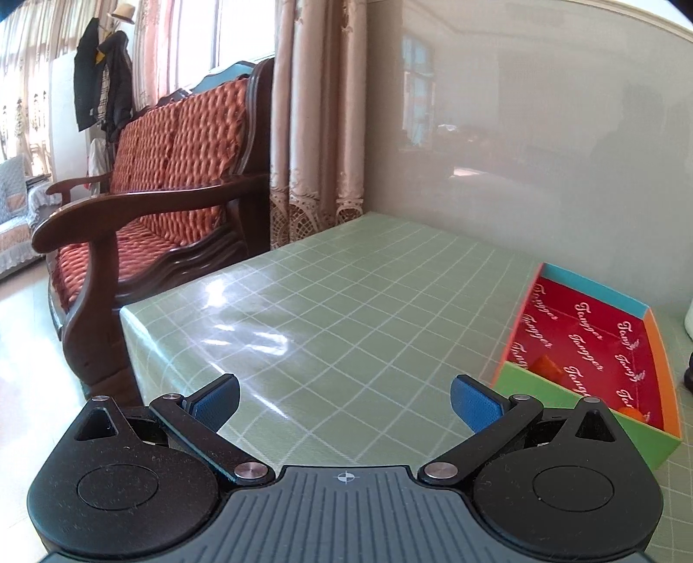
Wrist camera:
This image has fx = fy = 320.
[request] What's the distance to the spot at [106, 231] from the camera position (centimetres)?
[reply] 46.1 centimetres
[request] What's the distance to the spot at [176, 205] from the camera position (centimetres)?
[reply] 56.1 centimetres
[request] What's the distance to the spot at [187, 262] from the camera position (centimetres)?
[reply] 67.3 centimetres
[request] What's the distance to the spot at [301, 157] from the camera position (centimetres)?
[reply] 60.5 centimetres
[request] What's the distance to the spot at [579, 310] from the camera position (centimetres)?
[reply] 33.2 centimetres
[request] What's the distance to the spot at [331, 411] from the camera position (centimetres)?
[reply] 22.0 centimetres
